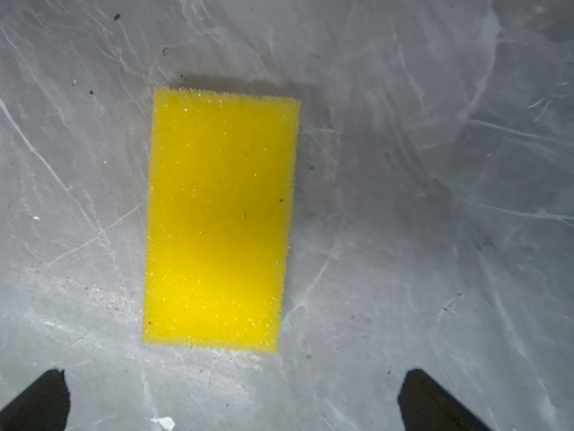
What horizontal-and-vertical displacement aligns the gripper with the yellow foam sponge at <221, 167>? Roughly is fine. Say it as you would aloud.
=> left by one centimetre, up by three centimetres
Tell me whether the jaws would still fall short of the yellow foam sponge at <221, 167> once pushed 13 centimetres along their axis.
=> no
